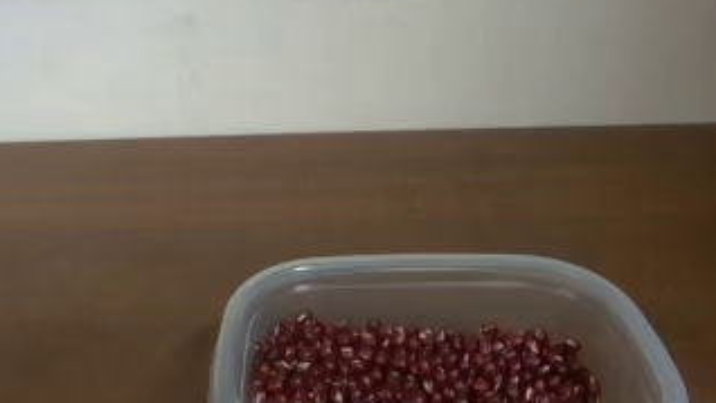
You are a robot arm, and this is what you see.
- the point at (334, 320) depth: 319 millimeters
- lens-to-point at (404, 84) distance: 612 millimeters
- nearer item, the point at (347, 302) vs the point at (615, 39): The point at (347, 302)
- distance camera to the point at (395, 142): 608 millimeters
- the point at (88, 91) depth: 596 millimeters
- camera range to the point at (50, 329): 388 millimeters
